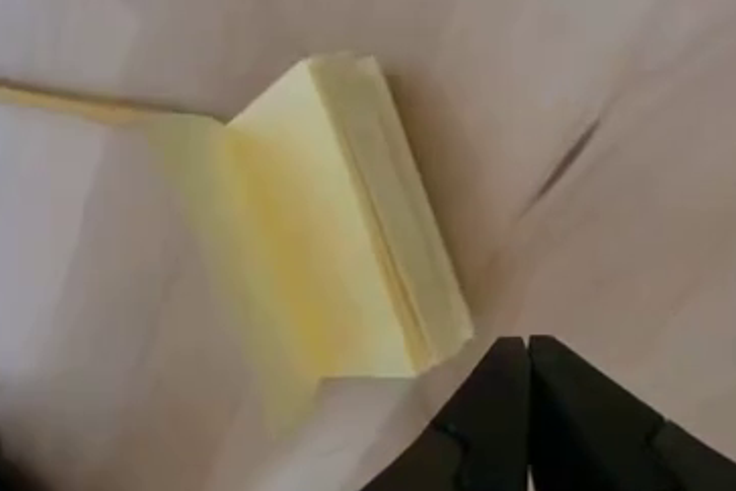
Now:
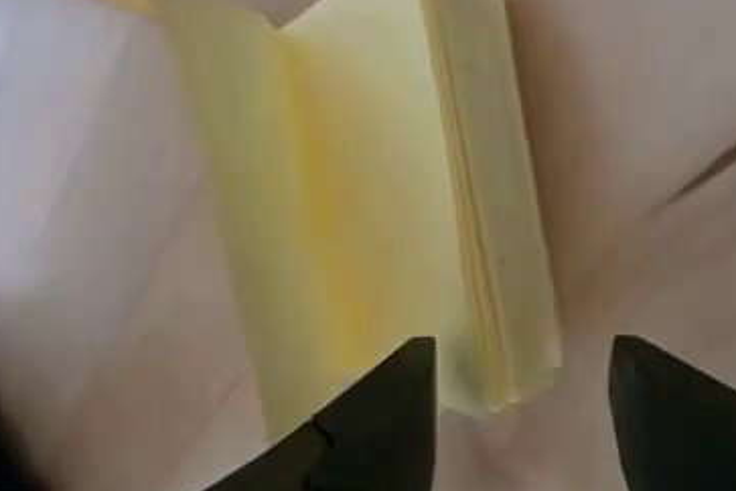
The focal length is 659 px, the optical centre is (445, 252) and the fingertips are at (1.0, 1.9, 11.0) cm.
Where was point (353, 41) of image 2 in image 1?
[281, 127]
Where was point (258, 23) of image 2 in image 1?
[211, 125]
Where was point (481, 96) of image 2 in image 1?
[378, 154]
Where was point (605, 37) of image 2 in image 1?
[464, 94]
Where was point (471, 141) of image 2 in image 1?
[374, 187]
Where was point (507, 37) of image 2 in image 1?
[393, 108]
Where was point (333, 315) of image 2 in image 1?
[301, 334]
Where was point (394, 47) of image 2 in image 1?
[311, 131]
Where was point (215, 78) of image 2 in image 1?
[188, 171]
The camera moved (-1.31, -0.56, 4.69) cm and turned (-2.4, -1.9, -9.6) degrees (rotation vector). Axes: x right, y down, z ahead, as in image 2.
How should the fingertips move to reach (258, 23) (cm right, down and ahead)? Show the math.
Same point in image 1: (211, 125)
Lens distortion: small
With the camera's turn undone = (211, 125) rotated by (2.4, 1.9, 9.6) degrees = (260, 62)
Parallax in y = 62 − 23 = 39 px
Pixels from centre = 62 − 252 = -190 px
Depth = (focal length × move down − pixels from centre × move ahead) / parallax = (659 × (-0.56) − (-190) × 4.69) / 39 = (-369.04 − (-891.1)) / 39 = 522.06 / 39 = 13.4 cm
Right of the camera = (x − centre x) × depth / focal length = (258 − 445) × 13.4 / 659 = -3.8 cm
Down from the camera = (y − centre y) × depth / focal length = (23 − 252) × 13.4 / 659 = -4.7 cm
From the fingertips = (right, down, depth) − fingertips = (-3.8, -4.7, 13.4) − (1.0, 1.9, 11.0) = (-4.8, -6.6, 2.4) cm
If I closed now, would that point be between the fingertips? no
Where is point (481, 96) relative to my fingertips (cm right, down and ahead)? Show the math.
Same point in image 1: (378, 154)
Lens distortion: small
With the camera's turn undone = (378, 154) rotated by (2.4, 1.9, 9.6) degrees = (419, 118)
Parallax in x = 419 − 481 = -62 px
Pixels from centre = 419 − 445 = -26 px
Depth = (focal length × move right − pixels from centre × move ahead) / parallax = (659 × (-1.31) − (-26) × 4.69) / (-62) = (-863.29 − (-121.94)) / (-62) = -741.35 / (-62) = 12.0 cm
Right of the camera = (x − centre x) × depth / focal length = (481 − 445) × 12.0 / 659 = 0.7 cm
Down from the camera = (y − centre y) × depth / focal length = (96 − 252) × 12.0 / 659 = -2.8 cm
From the fingertips = (right, down, depth) − fingertips = (0.7, -2.8, 12.0) − (1.0, 1.9, 11.0) = (-0.3, -4.7, 1.0) cm
If I closed now, would that point be between the fingertips? no
